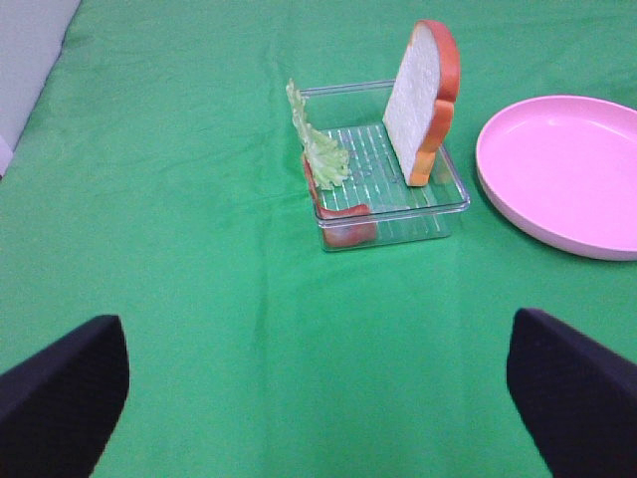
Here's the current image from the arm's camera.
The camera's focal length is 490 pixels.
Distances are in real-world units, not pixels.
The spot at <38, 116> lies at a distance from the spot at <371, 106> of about 39.3 centimeters.
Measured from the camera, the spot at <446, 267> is 43.1 centimeters away.
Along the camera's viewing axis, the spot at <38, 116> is 58.7 centimeters out.
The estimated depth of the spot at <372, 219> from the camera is 41.1 centimeters.
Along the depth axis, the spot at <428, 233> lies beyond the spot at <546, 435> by 33.6 centimeters.
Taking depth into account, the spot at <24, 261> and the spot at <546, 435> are 46.2 centimeters apart.
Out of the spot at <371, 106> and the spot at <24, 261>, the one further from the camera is the spot at <371, 106>.
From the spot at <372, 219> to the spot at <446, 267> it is 8.1 centimeters.
